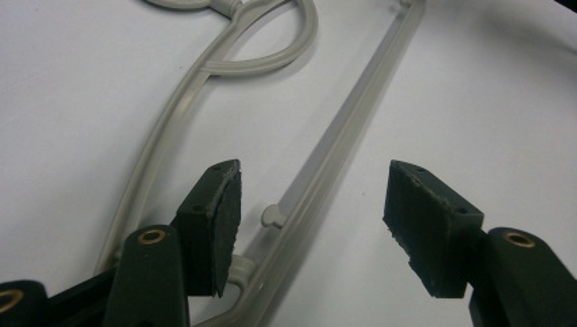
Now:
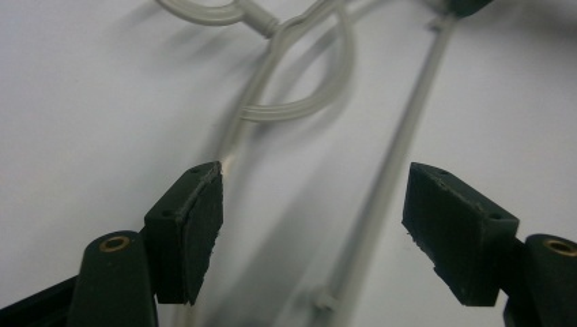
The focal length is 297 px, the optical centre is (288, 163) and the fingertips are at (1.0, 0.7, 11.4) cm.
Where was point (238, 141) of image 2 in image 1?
[200, 88]
